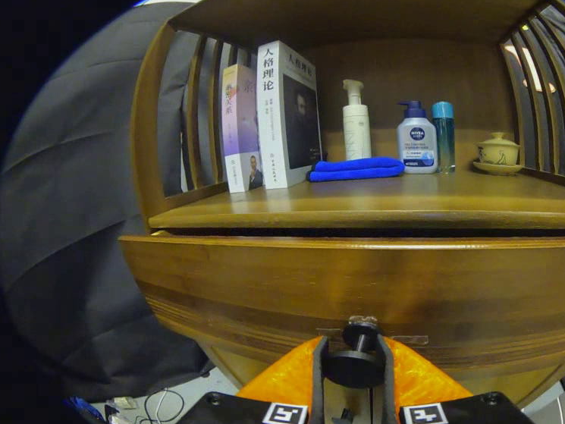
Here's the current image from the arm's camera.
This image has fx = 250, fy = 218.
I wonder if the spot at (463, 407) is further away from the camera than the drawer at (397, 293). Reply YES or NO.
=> NO
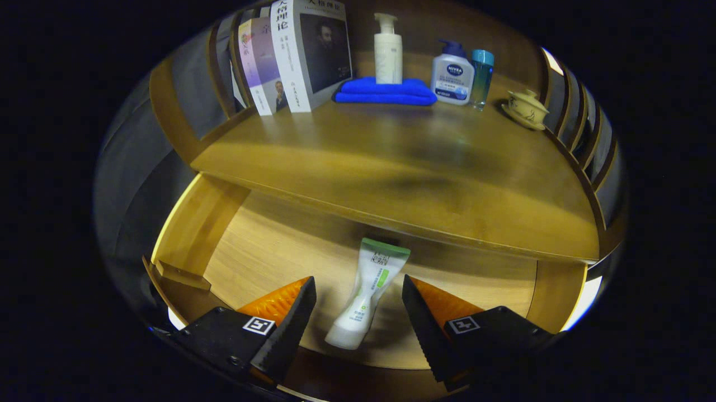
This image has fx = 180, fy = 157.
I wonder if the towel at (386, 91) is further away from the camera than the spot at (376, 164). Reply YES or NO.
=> YES
